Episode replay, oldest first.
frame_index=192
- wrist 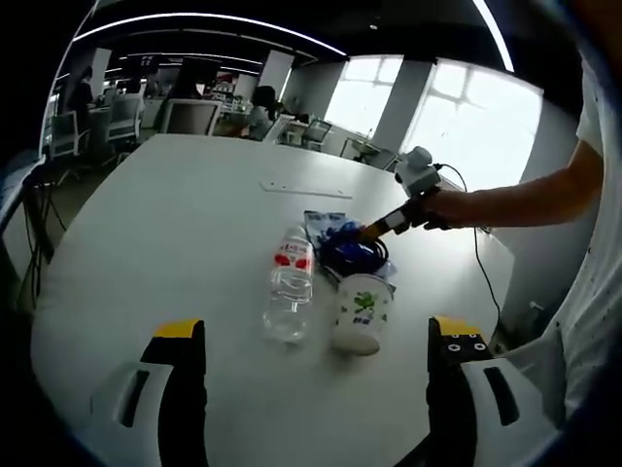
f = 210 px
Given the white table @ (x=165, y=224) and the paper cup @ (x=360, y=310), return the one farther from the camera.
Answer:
Of the white table @ (x=165, y=224) and the paper cup @ (x=360, y=310), the one farther from the camera is the white table.
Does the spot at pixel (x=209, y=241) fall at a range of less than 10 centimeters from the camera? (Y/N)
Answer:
N
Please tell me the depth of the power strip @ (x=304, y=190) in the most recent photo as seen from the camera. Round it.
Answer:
In camera coordinates, the power strip @ (x=304, y=190) in the most recent photo has a depth of 59 centimeters.
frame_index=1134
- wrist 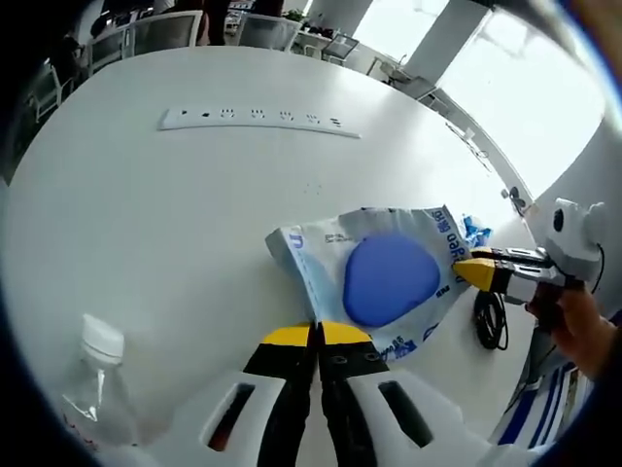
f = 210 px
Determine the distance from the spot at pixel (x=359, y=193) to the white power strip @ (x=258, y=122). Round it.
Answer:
The distance separating the spot at pixel (x=359, y=193) and the white power strip @ (x=258, y=122) is roughly 16 centimeters.
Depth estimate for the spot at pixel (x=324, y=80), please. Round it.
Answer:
The spot at pixel (x=324, y=80) lies at roughly 43 centimeters from the camera.
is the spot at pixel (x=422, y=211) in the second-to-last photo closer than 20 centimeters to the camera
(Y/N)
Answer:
N
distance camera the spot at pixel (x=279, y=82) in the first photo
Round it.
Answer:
The distance between the lens and the spot at pixel (x=279, y=82) in the first photo is 466 centimeters.
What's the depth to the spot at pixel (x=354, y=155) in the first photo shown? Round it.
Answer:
Seen from the camera, the spot at pixel (x=354, y=155) in the first photo shown lies at a depth of 321 centimeters.
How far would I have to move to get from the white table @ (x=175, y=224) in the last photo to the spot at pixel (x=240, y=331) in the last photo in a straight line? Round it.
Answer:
Taking depth into account, the white table @ (x=175, y=224) in the last photo and the spot at pixel (x=240, y=331) in the last photo are 9 centimeters apart.
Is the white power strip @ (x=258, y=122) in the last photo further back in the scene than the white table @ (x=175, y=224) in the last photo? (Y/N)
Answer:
Y
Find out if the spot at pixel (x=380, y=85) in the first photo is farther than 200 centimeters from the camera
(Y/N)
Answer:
Y
